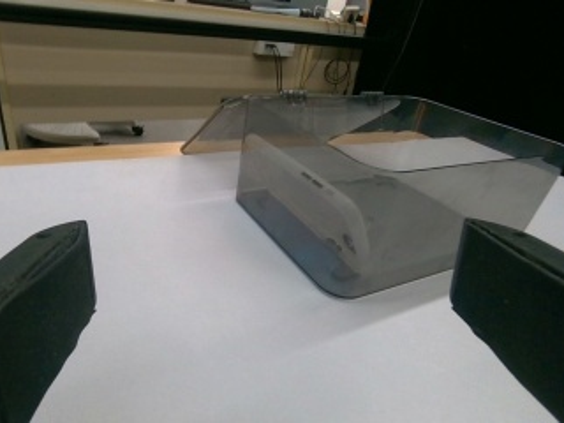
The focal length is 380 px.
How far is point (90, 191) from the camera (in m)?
0.355
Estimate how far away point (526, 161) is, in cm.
27.4
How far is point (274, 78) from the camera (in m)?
1.621
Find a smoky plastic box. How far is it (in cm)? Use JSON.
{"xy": [395, 203], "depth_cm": 23.1}
